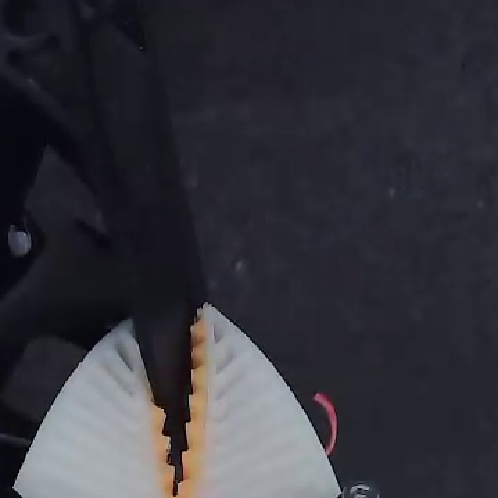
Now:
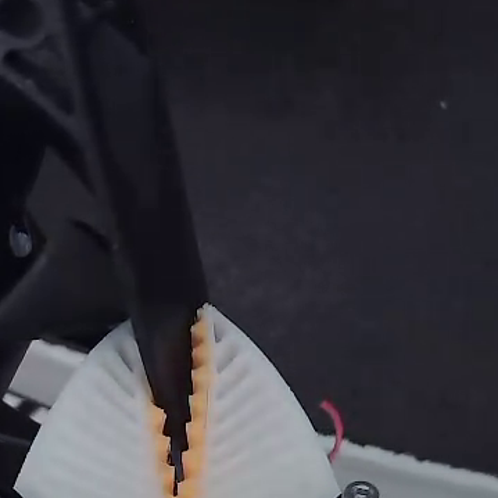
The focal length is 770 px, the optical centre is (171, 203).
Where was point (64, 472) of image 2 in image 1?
moved
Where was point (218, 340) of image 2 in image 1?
moved
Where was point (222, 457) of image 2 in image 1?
moved
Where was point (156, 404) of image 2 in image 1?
moved
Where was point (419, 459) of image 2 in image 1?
out of view
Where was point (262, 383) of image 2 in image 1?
moved
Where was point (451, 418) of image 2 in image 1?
out of view
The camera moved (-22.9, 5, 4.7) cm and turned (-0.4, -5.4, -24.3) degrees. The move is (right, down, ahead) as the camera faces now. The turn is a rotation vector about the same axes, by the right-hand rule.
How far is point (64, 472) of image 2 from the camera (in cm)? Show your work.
Match in image 1: it moved, so can't triangulate
Estimated depth ≈ 10.9 cm
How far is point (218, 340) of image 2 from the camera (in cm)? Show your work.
Match in image 1: it moved, so can't triangulate
Estimated depth ≈ 13.0 cm
